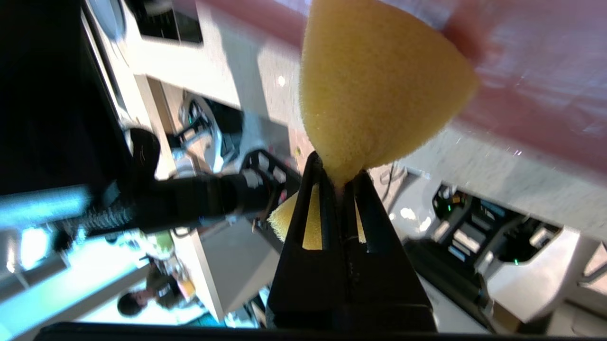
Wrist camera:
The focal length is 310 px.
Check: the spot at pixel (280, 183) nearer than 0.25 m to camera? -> No.
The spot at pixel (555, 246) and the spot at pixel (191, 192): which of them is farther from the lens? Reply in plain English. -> The spot at pixel (555, 246), by depth.
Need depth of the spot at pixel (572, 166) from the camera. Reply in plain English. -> 0.223 m.
